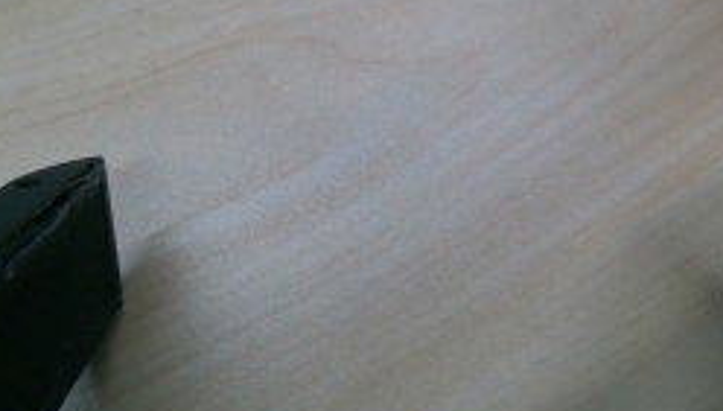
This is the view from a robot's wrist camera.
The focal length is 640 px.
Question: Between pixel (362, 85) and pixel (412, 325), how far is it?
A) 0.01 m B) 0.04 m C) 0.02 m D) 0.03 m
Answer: B)

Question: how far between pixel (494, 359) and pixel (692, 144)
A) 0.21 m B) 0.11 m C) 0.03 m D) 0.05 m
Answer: D)

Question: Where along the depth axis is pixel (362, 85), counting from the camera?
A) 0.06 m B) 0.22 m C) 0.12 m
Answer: C)

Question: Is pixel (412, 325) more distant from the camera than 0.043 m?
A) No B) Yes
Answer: B)

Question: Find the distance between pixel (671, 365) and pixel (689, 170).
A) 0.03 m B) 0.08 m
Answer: A)

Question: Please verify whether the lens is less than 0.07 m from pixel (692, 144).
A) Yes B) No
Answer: B)

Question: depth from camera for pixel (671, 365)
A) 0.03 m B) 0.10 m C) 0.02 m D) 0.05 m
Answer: B)

